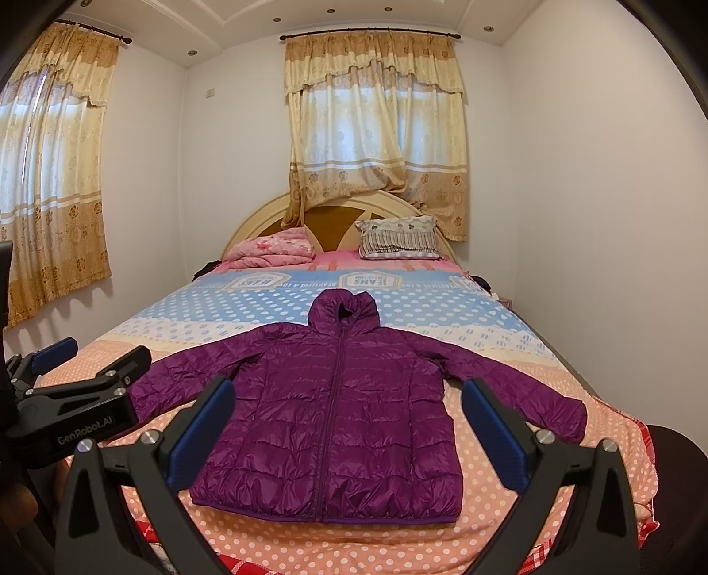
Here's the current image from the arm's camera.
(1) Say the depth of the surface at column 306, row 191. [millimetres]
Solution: About 1962 millimetres.
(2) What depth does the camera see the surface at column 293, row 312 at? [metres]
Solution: About 0.952 metres.
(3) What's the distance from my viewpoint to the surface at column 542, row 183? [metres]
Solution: About 1.475 metres.
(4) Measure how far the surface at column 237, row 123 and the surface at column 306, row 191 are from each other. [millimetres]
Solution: About 932 millimetres.
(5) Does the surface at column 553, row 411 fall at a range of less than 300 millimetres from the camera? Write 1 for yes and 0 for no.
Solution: 0
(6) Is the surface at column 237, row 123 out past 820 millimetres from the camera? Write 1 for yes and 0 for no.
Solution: 1
